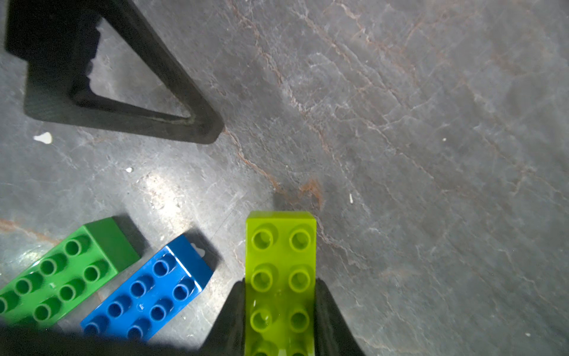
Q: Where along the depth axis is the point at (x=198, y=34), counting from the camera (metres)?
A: ~0.127 metres
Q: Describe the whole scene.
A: A lime brick is at the bottom centre, between the dark fingers of the gripper. A green brick and a blue brick lie side by side to its left on a grey, veined surface. A black object with an open triangular shape reaches in from the upper left.
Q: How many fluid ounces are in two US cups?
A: Two US cups hold 16 US fluid ounces.
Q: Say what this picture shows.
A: It shows a close view of toy building bricks in lime, green and blue on a grey stone-like surface, with a black object at the upper left.
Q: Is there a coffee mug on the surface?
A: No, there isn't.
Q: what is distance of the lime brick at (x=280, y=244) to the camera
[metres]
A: ~0.088 metres
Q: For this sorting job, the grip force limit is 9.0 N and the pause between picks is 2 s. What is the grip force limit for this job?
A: 9.0 N
